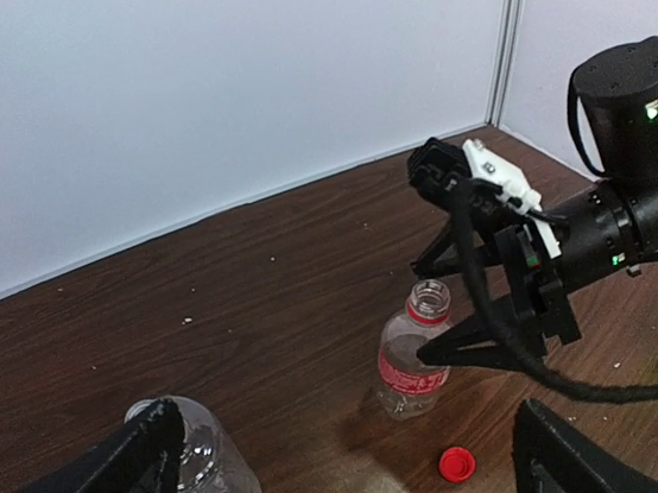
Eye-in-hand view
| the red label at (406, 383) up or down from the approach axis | Down |
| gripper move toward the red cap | Right by 10 cm, down by 23 cm, forward by 12 cm |
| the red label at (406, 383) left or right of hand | Right |
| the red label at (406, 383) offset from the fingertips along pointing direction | 15 cm |
